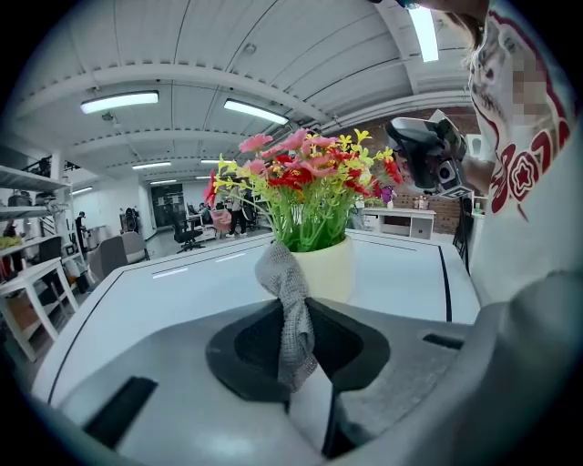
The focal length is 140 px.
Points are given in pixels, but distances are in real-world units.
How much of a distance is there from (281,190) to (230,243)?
1.365ft

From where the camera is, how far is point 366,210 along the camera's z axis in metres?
2.216

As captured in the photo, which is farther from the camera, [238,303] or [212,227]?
[212,227]

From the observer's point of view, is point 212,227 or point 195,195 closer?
point 212,227

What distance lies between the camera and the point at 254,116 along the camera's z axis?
2.511 m

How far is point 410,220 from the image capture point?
2.030m

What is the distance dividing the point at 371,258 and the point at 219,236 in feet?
14.791

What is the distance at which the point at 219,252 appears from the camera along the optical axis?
1.236ft

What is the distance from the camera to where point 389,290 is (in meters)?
0.169

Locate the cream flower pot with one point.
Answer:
(336,270)

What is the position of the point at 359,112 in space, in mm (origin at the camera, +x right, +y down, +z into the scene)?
(1263, -2266, 1986)

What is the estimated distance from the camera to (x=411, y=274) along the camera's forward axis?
19.4 cm

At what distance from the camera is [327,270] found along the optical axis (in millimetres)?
131

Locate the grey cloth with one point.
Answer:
(290, 314)

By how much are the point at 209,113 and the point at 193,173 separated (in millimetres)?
3255

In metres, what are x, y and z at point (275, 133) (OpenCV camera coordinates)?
(-0.461, -2.581, 3.172)

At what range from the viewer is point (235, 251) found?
38.1 centimetres

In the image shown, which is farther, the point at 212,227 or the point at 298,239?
the point at 212,227

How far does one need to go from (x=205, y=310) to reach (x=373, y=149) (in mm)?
3281
